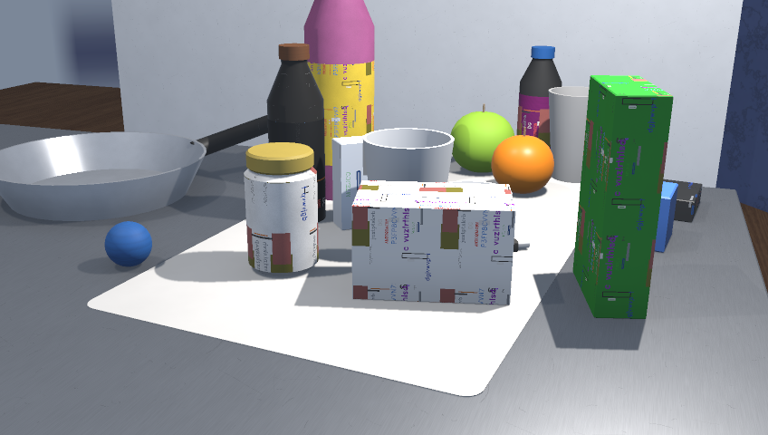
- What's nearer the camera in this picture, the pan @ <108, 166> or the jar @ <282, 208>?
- The jar
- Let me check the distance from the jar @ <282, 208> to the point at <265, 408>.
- 20.8 centimetres
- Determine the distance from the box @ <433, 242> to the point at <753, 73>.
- 325.4 centimetres
